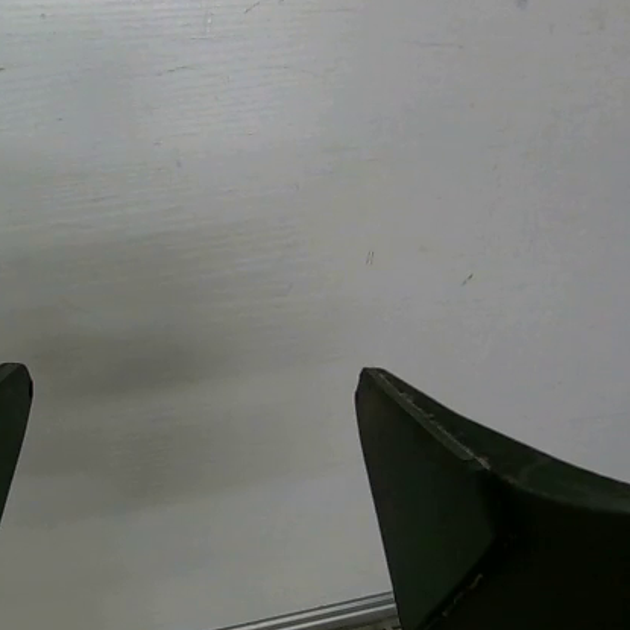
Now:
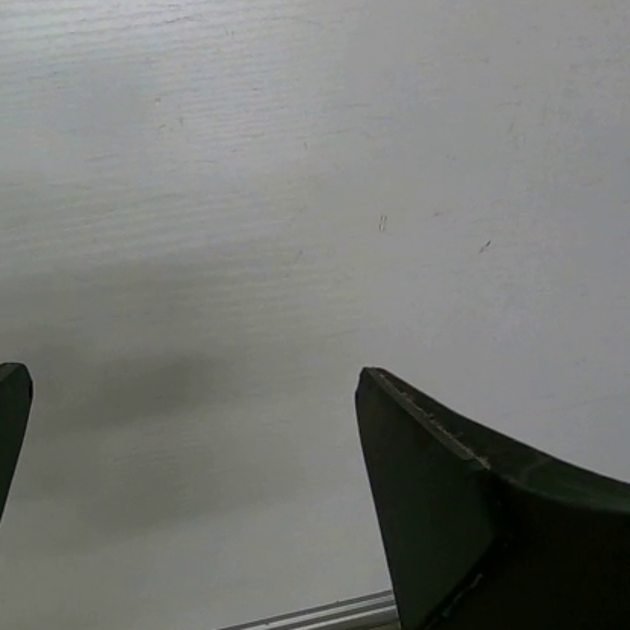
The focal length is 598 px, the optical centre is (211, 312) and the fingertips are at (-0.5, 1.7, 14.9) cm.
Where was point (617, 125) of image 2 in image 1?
[597, 165]
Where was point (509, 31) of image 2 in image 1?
[495, 78]
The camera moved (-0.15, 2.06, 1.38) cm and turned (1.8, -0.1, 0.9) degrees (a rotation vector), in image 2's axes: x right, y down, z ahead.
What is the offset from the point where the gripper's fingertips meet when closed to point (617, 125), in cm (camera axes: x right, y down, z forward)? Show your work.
Same point in image 1: (597, 165)
Lens distortion: small
Without the rotation = (597, 165) rotated by (-1.8, 0.1, -0.9) degrees = (593, 179)
Parallax in y = 179 - 125 = 54 px
Pixels from centre = 179 - 312 = -133 px
Depth = (focal length * move down - pixels from centre * move ahead) / parallax = (598 * 2.06 - (-133) * 1.38) / 54 = (1231.88 - (-183.54)) / 54 = 1415.42 / 54 = 26.2 cm
Right of the camera ≈ 18.1 cm
Down from the camera ≈ -8.3 cm
Offset = (right, down, depth) - fingertips = (18.1, -8.3, 26.2) - (-0.5, 1.7, 14.9) = (18.6, -10.0, 11.3) cm
Between the fingers? no
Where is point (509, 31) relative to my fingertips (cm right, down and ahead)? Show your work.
Same point in image 1: (495, 78)
Lens distortion: small
Without the rotation = (495, 78) rotated by (-1.8, 0.1, -0.9) degrees = (489, 95)
Parallax in y = 95 - 31 = 64 px
Pixels from centre = 95 - 312 = -217 px
Depth = (focal length * move down - pixels from centre * move ahead) / parallax = (598 * 2.06 - (-217) * 1.38) / 64 = (1231.88 - (-299.46)) / 64 = 1531.34 / 64 = 23.9 cm
Right of the camera ≈ 12.1 cm
Down from the camera ≈ -11.4 cm
Offset = (right, down, depth) - fingertips = (12.1, -11.4, 23.9) - (-0.5, 1.7, 14.9) = (12.6, -13.1, 9.0) cm
Between the fingers? no
